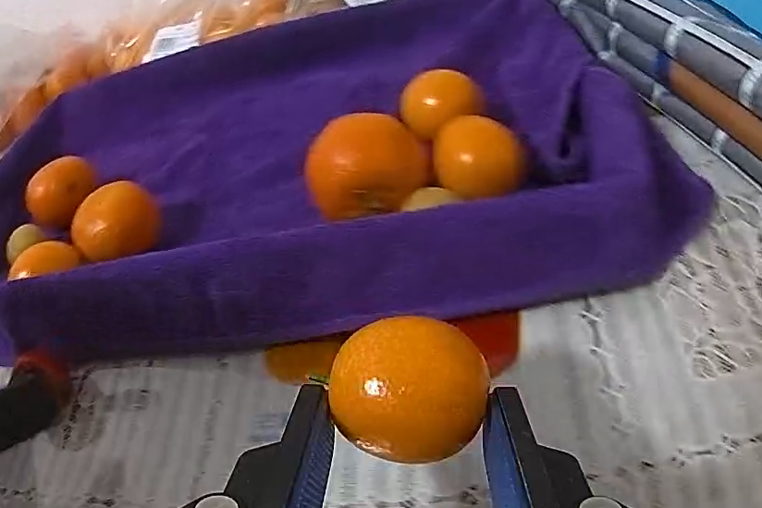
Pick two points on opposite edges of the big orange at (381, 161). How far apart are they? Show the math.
Actual size ≈ 4.4 cm
Edges: (304, 174), (429, 154)
Size in pixels = √((429 − 304)² + (174 − 154)²) = 127 px
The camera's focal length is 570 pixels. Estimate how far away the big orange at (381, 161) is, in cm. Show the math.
Distance = focal length × actual size / size in pixels = 570 × 4.4 / 127 = 19.7 cm
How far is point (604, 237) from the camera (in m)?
0.158
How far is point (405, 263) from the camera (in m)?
0.164
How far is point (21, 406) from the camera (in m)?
0.145
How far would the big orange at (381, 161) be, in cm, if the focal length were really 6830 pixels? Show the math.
Distance = focal length × actual size / size in pixels = 6830 × 4.4 / 127 = 236.6 cm
